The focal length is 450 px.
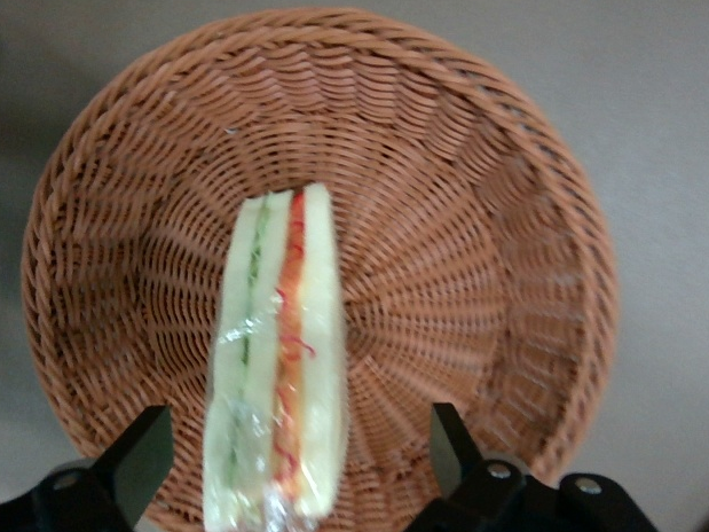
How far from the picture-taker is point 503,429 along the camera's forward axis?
0.25 metres

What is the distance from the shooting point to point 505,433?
0.24m

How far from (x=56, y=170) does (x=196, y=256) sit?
0.255 feet

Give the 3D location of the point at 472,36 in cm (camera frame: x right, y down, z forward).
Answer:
(6.2, -12.1, 23.4)

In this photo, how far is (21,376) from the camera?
0.30 meters

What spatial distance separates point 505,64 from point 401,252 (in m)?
0.11

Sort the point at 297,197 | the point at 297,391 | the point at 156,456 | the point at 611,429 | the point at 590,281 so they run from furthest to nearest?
the point at 611,429 → the point at 297,197 → the point at 590,281 → the point at 297,391 → the point at 156,456

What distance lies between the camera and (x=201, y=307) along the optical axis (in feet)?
0.86

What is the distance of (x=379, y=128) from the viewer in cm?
23.6

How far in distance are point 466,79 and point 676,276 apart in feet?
0.57

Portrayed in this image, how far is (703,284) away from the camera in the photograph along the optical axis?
0.25m

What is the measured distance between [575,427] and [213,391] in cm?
17.3

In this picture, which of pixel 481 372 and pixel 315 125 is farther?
pixel 481 372

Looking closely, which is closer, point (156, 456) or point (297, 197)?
point (156, 456)

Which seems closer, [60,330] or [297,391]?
[297,391]

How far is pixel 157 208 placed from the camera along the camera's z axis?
253 millimetres

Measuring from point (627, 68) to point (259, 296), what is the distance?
0.22 meters

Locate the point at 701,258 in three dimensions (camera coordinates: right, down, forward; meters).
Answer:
(0.197, -0.004, 0.248)

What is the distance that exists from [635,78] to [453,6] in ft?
0.34

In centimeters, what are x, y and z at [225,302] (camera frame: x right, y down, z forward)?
(-5.8, 1.6, 19.9)

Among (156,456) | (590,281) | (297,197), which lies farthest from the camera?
(297,197)

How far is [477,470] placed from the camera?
109 millimetres

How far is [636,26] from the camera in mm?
228
